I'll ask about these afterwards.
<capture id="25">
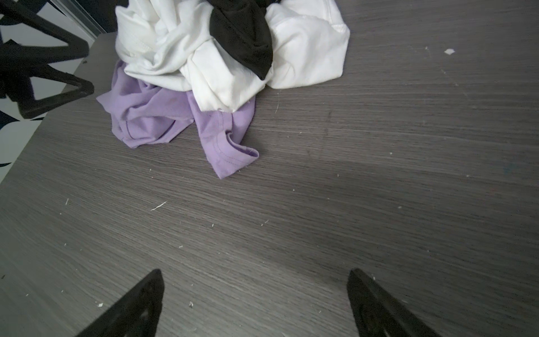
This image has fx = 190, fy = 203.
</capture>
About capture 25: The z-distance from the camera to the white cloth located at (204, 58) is 189 millimetres.
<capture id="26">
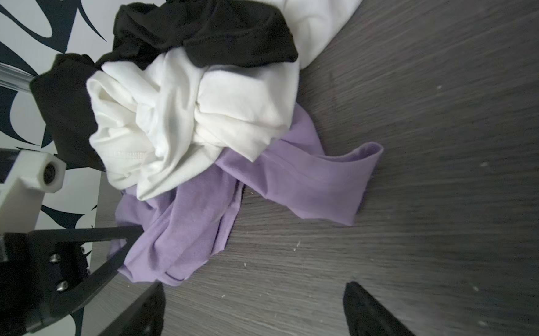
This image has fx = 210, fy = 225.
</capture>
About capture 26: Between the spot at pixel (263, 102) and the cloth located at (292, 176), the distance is 57 millimetres.
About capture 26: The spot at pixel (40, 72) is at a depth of 458 millimetres.
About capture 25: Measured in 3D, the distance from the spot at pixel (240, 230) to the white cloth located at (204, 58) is 167 millimetres.
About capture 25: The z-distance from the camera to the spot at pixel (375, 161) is 175 millimetres.
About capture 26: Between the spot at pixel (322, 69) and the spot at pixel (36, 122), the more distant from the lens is the spot at pixel (36, 122).
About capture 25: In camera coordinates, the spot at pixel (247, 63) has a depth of 194 millimetres.
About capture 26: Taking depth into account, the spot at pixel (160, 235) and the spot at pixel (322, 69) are 190 millimetres apart.
